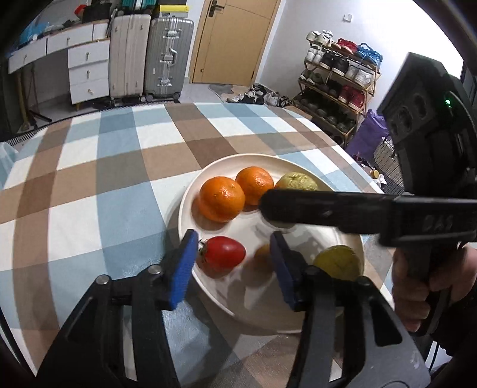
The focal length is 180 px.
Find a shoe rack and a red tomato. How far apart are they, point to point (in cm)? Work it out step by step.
Shoe rack: at (342, 80), depth ≈ 138.2 cm
Red tomato: at (224, 254), depth ≈ 13.6 cm
Difference in the image plane ≈ 158.1 cm
Depth difference = 138.2 - 13.6 = 124.6 cm
Straight-line distance = sqrt(difference in the image plane^2 + depth difference^2) = sqrt(158.1^2 + 124.6^2) = 201.3 cm
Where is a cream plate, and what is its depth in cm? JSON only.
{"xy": [191, 194], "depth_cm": 18.6}
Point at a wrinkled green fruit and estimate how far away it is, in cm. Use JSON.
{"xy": [298, 181], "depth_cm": 20.2}
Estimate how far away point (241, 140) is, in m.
0.336
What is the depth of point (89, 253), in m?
0.132
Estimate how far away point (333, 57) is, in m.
1.251
